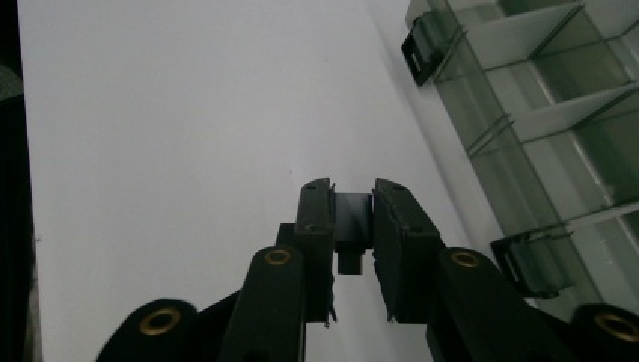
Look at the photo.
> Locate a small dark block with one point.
351,219
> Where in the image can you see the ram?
I can't spot any ram.
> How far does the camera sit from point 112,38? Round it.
8 inches
